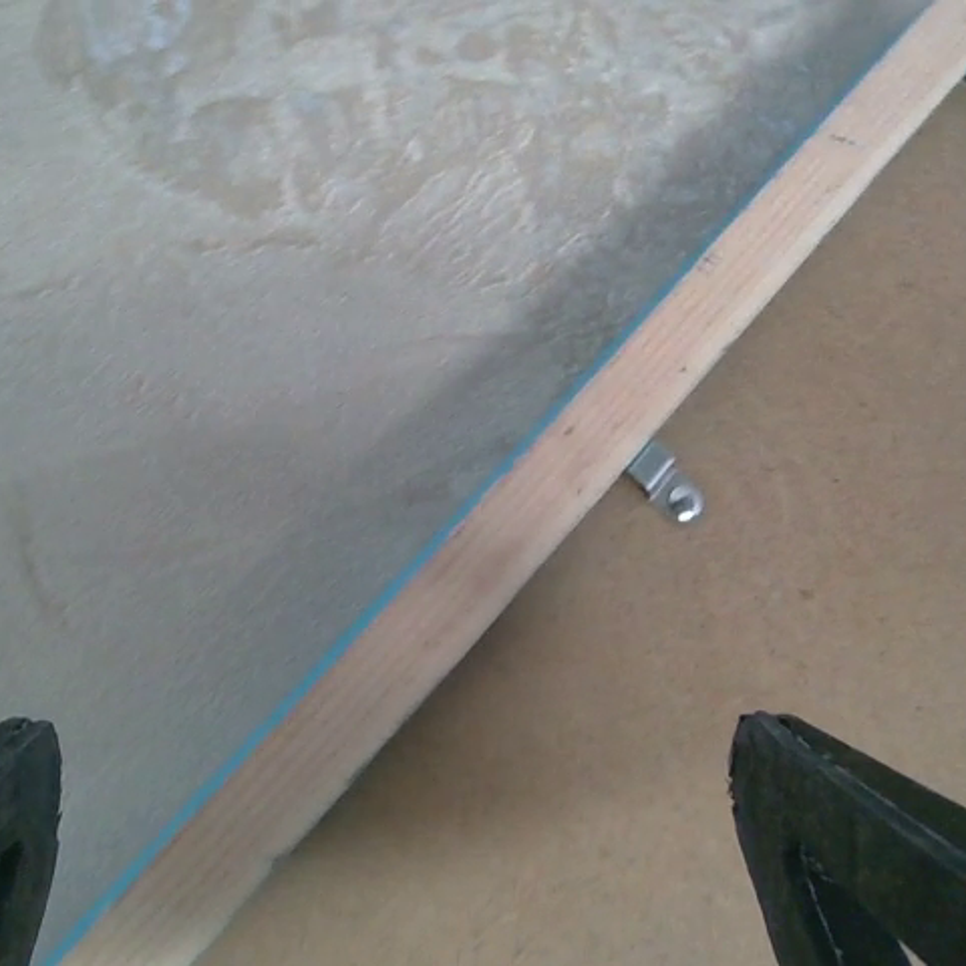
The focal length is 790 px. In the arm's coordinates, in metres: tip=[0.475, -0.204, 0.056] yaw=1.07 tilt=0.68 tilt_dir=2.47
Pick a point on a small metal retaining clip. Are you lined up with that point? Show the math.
Small metal retaining clip: at (655, 471)
Going straight down, the gripper lands at: (380, 747)
Error right in the picture ≈ 0.048 m
Error up in the picture ≈ 0.043 m
Picture right, in the arm's axes = (cos(yaw), sin(yaw)) = (cos(1.07), sin(1.07)) = (0.480, 0.877)
Picture up, in the arm's axes = (-sin(yaw), cos(yaw)) = (-0.877, 0.480)
Move = error right × picture right + error up × picture up = 0.048 × (0.480, 0.877) + 0.043 × (-0.877, 0.480) = (-0.015, 0.063) m
New position = tip + move = (0.475, -0.204) + (-0.015, 0.063) = (0.460, -0.141) m
Distance to move = √((-0.015)² + 0.063²) = 0.065 m
Lined up (within 0.02 m)? 0.065 ≥ 0.02, so no
